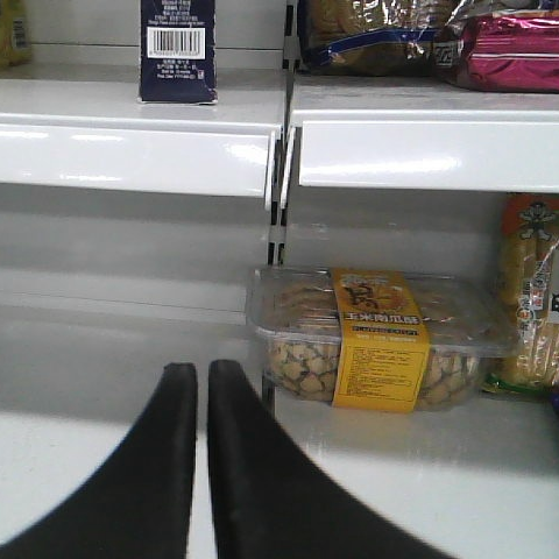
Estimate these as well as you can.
Query: For my lab report, what is the width of the yellow label near column 383, row 355?
A) 44 mm B) 27 mm C) 72 mm
Result: C) 72 mm
Query: Give me the depth of the yellow label near column 383, row 355.
A) 502 mm B) 878 mm
Result: A) 502 mm
